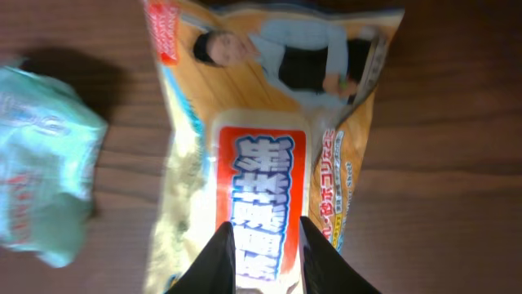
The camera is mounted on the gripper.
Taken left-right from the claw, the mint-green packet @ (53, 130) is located 0.11 metres left.
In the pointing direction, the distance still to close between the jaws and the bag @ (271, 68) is 0.04 metres.
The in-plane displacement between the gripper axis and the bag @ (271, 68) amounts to 0.01 metres right and 0.05 metres up.
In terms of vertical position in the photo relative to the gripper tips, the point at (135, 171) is further up.
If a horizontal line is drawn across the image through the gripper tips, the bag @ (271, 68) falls above it.
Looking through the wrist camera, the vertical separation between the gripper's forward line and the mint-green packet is 0.02 metres up.
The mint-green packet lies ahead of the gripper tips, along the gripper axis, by 0.06 metres.
